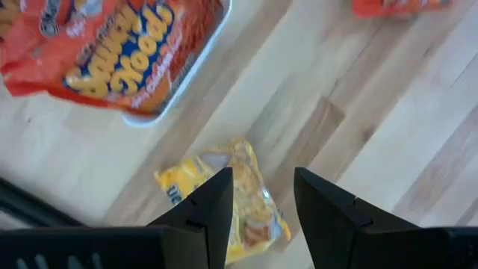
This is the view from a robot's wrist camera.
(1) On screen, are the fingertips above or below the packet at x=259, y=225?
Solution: above
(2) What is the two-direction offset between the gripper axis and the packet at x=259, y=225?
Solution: 10 millimeters right and 125 millimeters down
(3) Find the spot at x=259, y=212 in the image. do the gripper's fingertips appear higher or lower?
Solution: higher
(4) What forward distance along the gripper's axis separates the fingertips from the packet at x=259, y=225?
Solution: approx. 118 millimeters
